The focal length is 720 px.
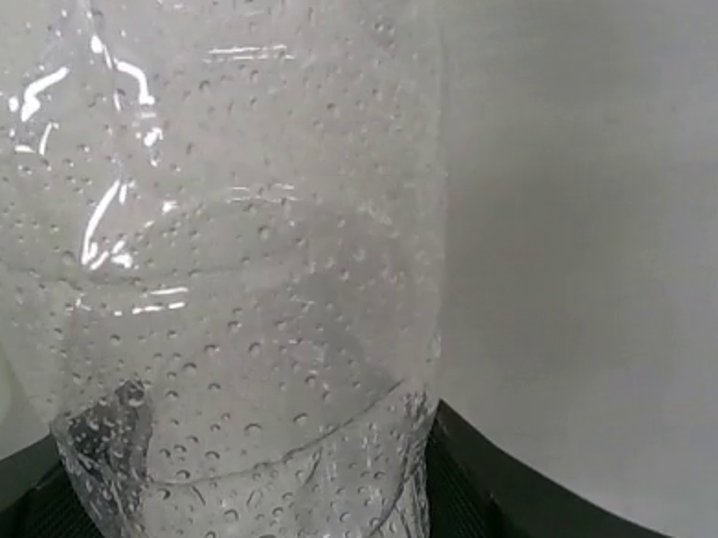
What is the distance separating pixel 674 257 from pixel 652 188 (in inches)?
0.77

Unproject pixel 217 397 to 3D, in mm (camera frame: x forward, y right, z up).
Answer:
(115, -23, -21)

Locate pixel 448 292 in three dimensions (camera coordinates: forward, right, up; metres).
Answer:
(0.196, 0.024, -0.007)

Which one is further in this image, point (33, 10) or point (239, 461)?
point (33, 10)

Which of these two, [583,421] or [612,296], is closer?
[612,296]

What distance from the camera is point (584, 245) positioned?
0.183m

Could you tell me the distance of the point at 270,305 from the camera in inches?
4.68

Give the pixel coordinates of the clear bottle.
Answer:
(208, 291)

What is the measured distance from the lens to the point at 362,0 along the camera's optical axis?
0.161 metres

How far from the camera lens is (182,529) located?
4.60 inches

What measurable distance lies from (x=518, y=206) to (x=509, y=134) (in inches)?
0.72

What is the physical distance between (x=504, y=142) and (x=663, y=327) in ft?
0.214

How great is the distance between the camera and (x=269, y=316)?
11.8 centimetres

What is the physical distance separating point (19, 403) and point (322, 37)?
0.584 ft

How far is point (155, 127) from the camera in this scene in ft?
0.495

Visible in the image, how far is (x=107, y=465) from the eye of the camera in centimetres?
10.9

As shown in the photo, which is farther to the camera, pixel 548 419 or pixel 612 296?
pixel 548 419

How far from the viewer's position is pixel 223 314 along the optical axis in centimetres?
11.7
